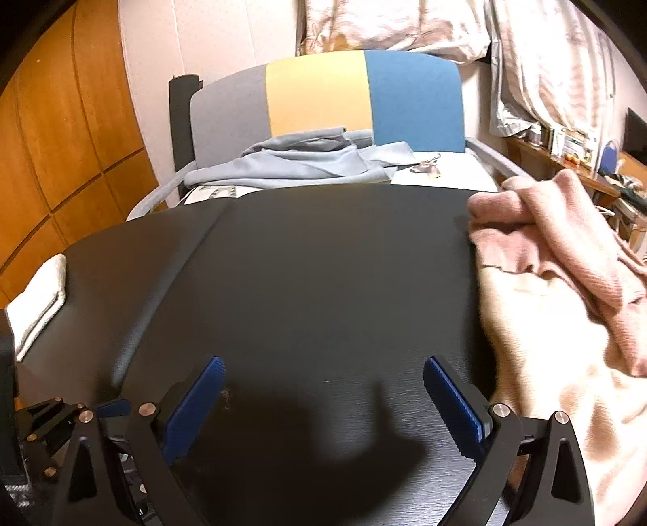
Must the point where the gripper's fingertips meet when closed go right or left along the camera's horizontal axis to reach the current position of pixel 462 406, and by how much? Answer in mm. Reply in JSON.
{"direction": "right", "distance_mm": 47}

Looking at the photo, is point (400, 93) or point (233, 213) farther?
point (400, 93)

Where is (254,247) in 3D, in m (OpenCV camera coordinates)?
(-0.092, -0.049, 0.323)

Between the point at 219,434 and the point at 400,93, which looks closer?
the point at 219,434

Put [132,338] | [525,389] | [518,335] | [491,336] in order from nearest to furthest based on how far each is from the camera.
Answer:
[525,389], [518,335], [491,336], [132,338]

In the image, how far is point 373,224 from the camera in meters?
0.327

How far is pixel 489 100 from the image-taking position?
0.757m

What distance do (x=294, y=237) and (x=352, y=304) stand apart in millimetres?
138

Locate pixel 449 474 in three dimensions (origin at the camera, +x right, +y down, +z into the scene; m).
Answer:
(0.083, 0.126, 0.112)

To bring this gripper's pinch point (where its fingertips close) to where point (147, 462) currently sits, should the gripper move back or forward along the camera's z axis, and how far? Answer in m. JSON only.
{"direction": "back", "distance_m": 0.091}

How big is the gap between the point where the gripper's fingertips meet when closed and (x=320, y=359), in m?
0.070

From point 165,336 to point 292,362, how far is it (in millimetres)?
151

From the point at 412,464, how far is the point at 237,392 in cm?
14.2

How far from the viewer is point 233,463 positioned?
13.6 cm

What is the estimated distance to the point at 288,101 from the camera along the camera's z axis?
0.741m

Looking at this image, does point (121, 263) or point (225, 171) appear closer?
point (121, 263)

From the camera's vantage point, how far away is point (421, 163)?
25.94 inches

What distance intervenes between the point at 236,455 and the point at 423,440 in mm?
132

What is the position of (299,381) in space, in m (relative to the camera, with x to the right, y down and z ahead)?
(-0.018, 0.076, 0.183)

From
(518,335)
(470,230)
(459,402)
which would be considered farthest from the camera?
(470,230)

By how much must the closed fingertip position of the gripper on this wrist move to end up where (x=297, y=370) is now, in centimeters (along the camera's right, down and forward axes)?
(-2.2, 3.3, 6.1)

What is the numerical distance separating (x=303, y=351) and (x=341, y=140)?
738mm

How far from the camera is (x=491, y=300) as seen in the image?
0.172m

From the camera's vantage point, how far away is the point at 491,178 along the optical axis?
2.018 ft

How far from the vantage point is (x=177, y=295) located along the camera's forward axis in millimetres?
275

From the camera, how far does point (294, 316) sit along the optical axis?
23.0 cm

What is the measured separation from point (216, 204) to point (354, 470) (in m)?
0.495
